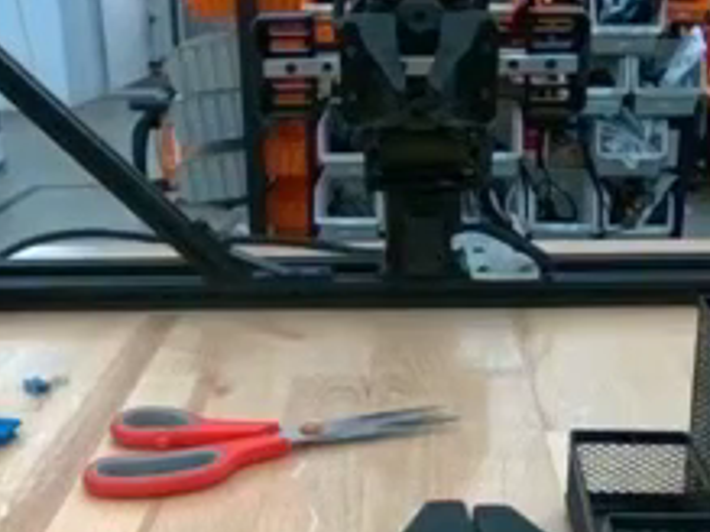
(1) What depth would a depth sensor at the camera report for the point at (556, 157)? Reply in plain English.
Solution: About 2.37 m.
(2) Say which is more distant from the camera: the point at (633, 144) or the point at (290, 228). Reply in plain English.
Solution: My answer is the point at (290, 228).
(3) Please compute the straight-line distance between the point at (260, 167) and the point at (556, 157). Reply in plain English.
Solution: 0.78 m or so.
